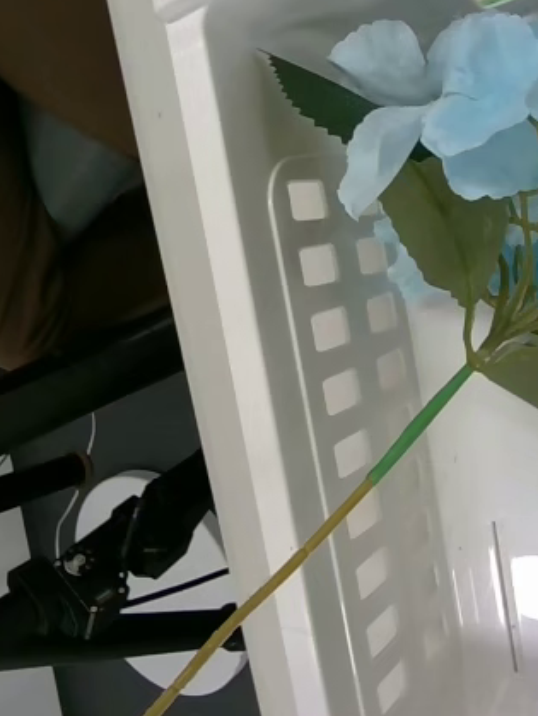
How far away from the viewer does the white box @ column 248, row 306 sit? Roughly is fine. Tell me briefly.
Roughly 23 centimeters from the viewpoint.
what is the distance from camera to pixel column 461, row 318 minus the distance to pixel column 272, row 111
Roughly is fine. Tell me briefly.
Pixel column 461, row 318 sits 5 centimeters further back.
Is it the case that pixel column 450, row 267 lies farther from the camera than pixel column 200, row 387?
Nope
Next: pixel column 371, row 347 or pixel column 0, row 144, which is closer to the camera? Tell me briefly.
Pixel column 371, row 347 is the nearer one.
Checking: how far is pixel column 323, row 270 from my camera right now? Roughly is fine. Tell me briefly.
Looks like 26 centimeters.
